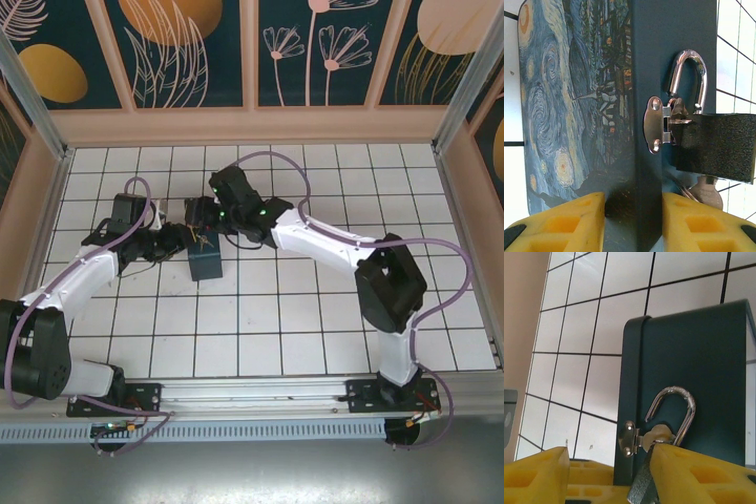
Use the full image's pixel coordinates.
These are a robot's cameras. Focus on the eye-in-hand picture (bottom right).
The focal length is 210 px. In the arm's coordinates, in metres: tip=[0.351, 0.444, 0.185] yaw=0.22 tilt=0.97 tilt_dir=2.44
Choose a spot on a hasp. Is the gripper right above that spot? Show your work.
Hasp: at (627, 438)
Spot straight below the gripper: (653, 450)
Gap right in the picture ≈ -0.019 m
Gap up in the picture ≈ 0.006 m
Picture right, in the arm's axes = (cos(yaw), sin(yaw)) = (cos(0.22), sin(0.22)) = (0.976, 0.218)
Picture up, in the arm's axes = (-sin(yaw), cos(yaw)) = (-0.218, 0.976)
Move = gap right × picture right + gap up × picture up = -0.019 × (0.976, 0.218) + 0.006 × (-0.218, 0.976) = (-0.020, 0.002) m
Goal = tip + move = (0.351, 0.444) + (-0.020, 0.002) = (0.331, 0.446) m
Length of the move = √((-0.020)² + 0.002²) = 0.02010 m
Lined up (within 0.02 m)? 0.02010 ≥ 0.02, so no
